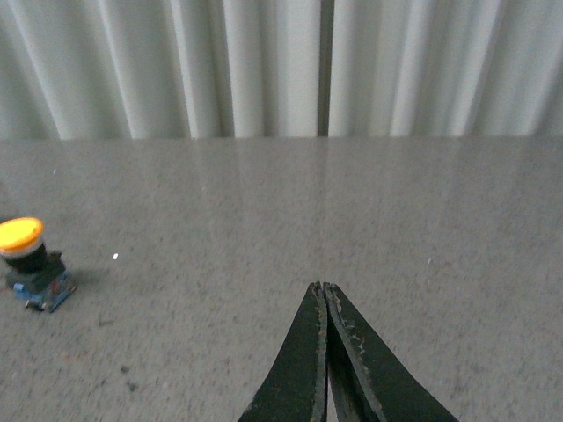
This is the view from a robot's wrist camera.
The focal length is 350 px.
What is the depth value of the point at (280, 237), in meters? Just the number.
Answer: 0.390
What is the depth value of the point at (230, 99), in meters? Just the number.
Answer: 0.652
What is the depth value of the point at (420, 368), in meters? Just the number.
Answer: 0.253
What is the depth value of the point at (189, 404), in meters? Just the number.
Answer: 0.232
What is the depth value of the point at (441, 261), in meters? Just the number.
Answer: 0.353
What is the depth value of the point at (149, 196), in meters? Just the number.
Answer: 0.471
